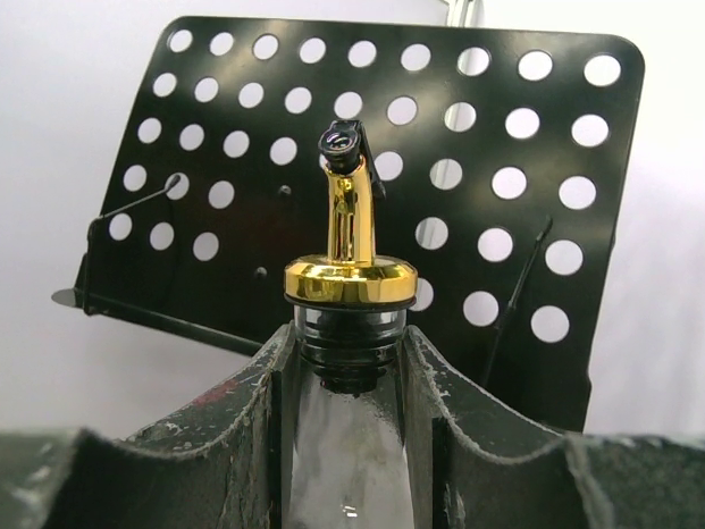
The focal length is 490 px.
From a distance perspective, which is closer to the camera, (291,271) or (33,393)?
(291,271)

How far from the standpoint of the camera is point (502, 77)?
33.8 centimetres

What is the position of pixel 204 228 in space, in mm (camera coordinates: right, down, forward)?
(-116, -28, 390)

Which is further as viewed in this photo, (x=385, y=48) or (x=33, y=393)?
(x=33, y=393)

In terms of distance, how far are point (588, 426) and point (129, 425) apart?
0.467 meters

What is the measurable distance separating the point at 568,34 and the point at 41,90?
1.578 ft

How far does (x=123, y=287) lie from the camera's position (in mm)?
400

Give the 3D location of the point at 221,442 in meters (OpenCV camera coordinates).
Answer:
(-0.018, 0.025, 0.069)

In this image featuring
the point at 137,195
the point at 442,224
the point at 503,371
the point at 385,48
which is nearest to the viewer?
the point at 503,371

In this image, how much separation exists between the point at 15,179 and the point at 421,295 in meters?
0.418

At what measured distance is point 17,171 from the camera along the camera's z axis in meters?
0.483

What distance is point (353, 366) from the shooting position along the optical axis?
0.133m

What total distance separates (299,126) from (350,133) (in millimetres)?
272

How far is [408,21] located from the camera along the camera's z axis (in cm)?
66.4

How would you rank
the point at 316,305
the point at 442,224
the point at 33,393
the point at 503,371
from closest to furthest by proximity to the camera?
the point at 316,305
the point at 503,371
the point at 442,224
the point at 33,393

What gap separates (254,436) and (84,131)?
0.523 metres

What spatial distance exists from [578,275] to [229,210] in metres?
0.256

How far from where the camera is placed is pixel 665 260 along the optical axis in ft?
1.284

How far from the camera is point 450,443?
0.077m

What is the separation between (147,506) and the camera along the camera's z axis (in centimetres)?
4.9

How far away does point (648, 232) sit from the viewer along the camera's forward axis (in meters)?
0.408

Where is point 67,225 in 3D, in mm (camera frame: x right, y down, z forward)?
(-289, -40, 504)

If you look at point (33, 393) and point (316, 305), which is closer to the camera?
point (316, 305)
